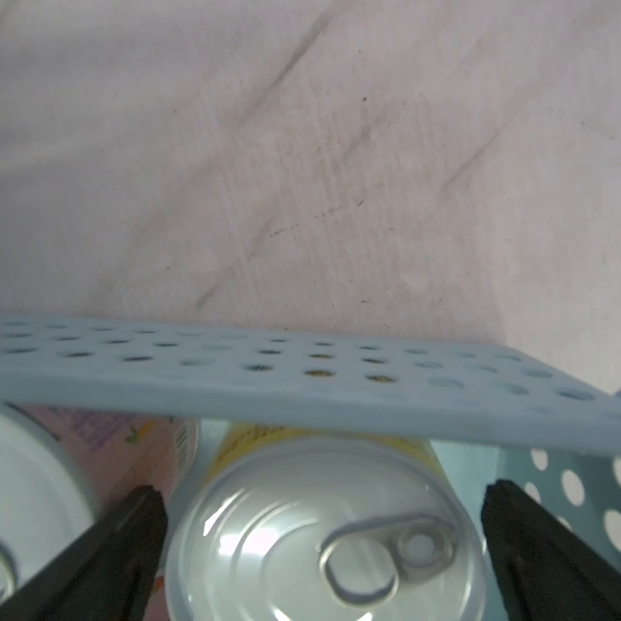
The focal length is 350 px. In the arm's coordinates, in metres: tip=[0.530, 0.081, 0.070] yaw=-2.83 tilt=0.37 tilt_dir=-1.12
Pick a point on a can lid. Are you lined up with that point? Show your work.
Can lid: pixel (301, 542)
Going straight down, the gripper lands at: (323, 502)
Gap right in the picture ≈ -0.005 m
Gap up in the picture ≈ -0.002 m
Picture right, in the arm's axes = (cos(yaw), sin(yaw)) = (cos(-2.83), sin(-2.83)) = (-0.952, -0.307)
Picture up, in the arm's axes = (-sin(yaw), cos(yaw)) = (0.307, -0.952)
Move = gap right × picture right + gap up × picture up = -0.005 × (-0.952, -0.307) + (-0.002) × (0.307, -0.952) = (0.004, 0.003) m
Goal = tip + move = (0.530, 0.081) + (0.004, 0.003) = (0.534, 0.084) m
Distance to move = √(0.004² + 0.003²) = 0.005 m
Lined up (within 0.02 m)? 0.005 < 0.02, so yes
